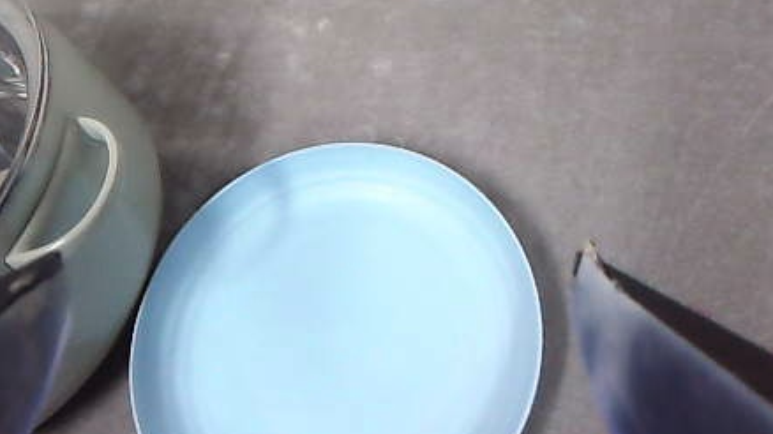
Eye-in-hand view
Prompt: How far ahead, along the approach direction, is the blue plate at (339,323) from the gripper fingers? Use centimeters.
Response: I'd say 22.0 cm.

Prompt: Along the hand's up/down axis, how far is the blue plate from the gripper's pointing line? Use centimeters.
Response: 16.8 cm down in the wrist view.

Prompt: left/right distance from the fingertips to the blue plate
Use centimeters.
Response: That's 1.0 cm right.

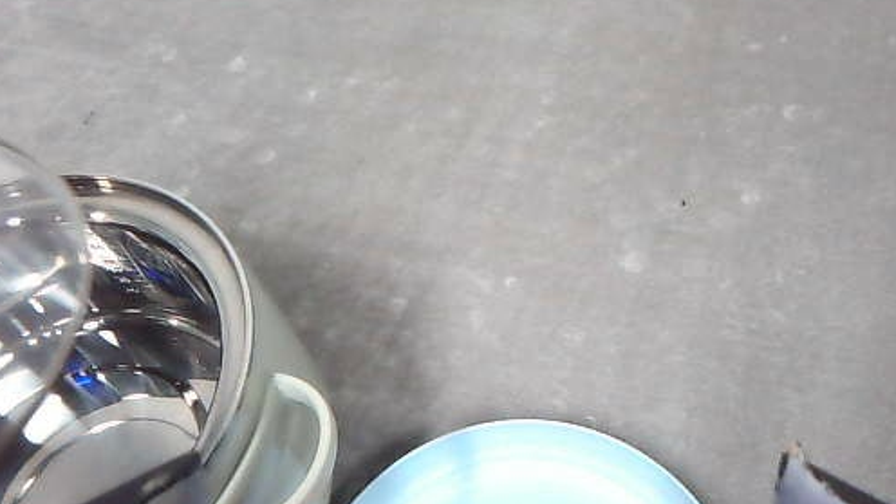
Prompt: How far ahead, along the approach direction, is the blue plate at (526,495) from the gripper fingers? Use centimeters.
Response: I'd say 23.7 cm.

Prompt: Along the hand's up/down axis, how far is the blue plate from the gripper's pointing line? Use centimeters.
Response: 16.1 cm down in the wrist view.

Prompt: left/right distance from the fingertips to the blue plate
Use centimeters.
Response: That's 1.7 cm right.

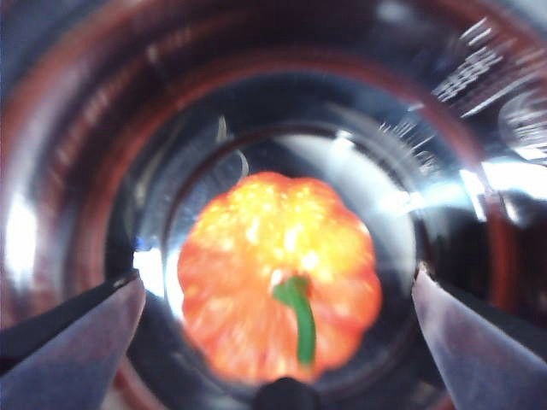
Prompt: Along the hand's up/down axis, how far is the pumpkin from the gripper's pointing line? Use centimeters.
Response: 0.6 cm up in the wrist view.

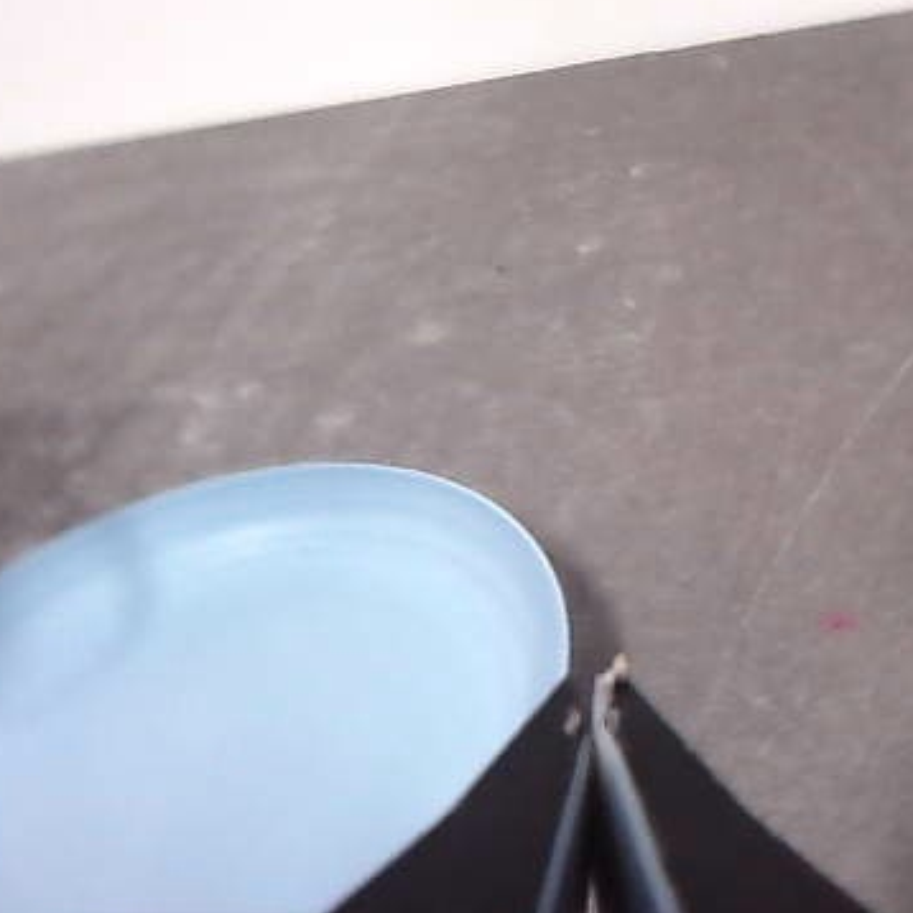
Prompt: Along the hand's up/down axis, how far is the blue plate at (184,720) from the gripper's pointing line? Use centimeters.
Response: 10.1 cm down in the wrist view.

